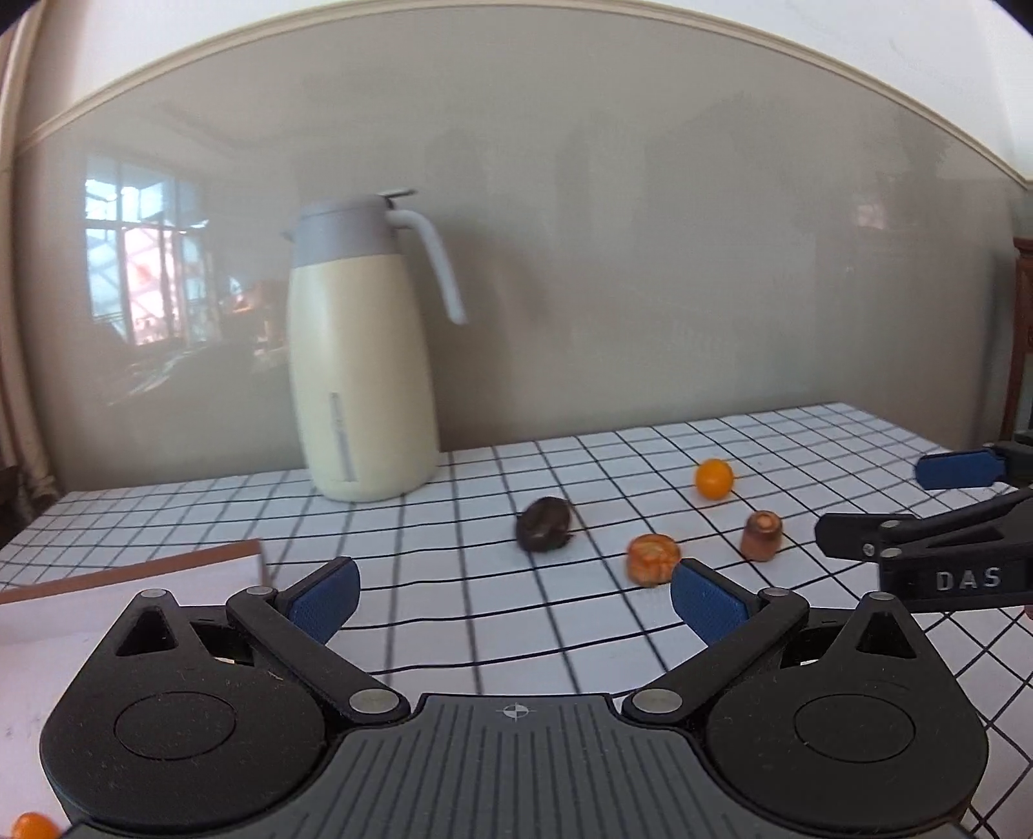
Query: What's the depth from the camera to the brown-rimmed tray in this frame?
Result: 24.6 cm
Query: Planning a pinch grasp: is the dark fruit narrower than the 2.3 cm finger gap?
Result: no
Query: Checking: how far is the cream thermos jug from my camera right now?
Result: 38.3 cm
